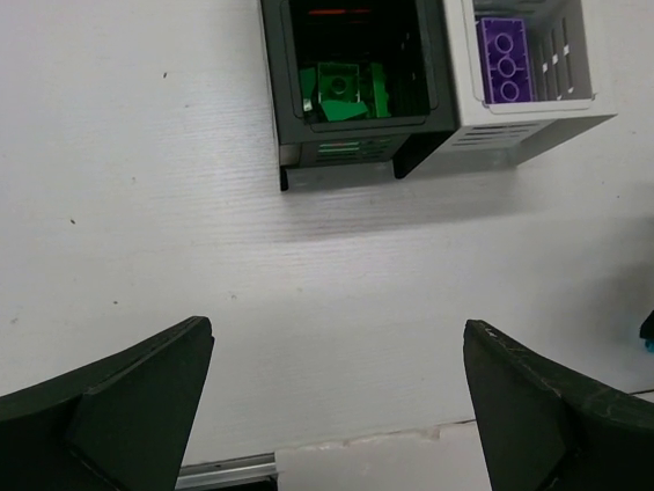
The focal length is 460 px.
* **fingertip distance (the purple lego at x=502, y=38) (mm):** 256
